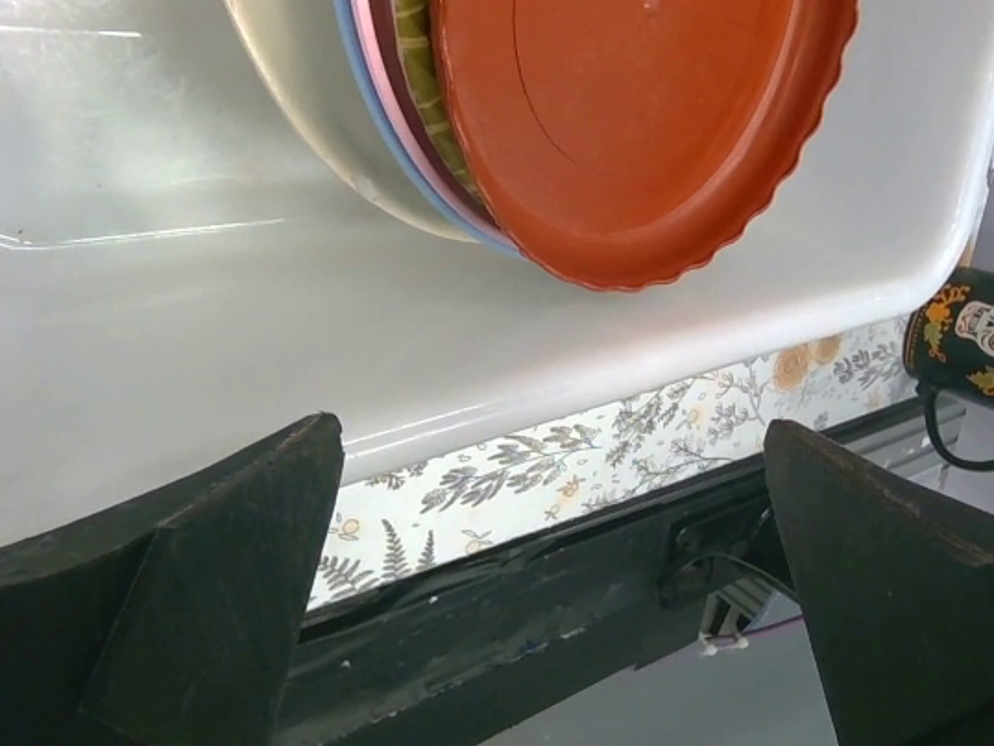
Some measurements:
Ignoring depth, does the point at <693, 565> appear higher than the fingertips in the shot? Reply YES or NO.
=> NO.
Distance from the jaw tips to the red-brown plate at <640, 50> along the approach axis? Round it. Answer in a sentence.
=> Projected onto the approach axis, the distance from the fingertips to the red-brown plate at <640, 50> comes to 0.13 m.
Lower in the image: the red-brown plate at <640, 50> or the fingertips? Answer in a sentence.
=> The fingertips are lower in the image.
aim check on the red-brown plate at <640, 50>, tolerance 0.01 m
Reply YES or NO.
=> NO.
